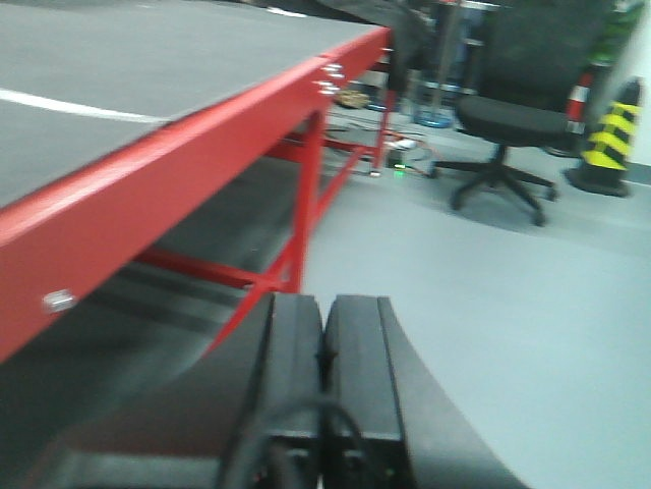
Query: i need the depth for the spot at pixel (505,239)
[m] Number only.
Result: 2.16
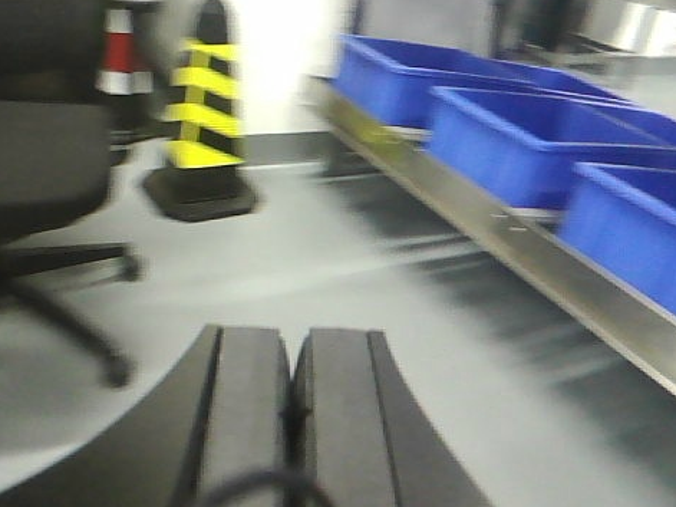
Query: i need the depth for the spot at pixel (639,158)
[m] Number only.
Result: 1.66
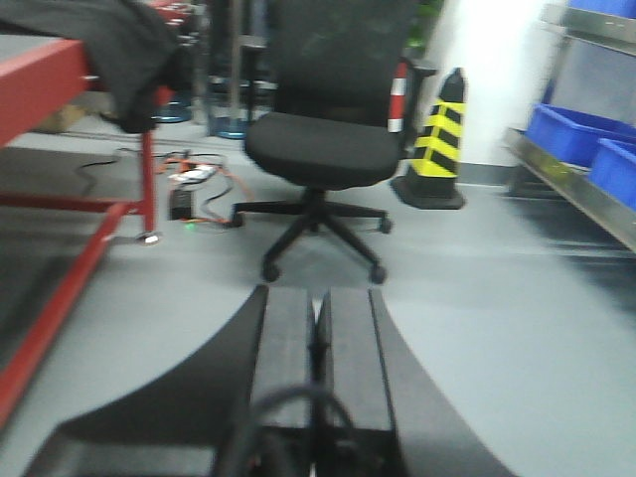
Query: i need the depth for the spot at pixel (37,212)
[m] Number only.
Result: 1.84
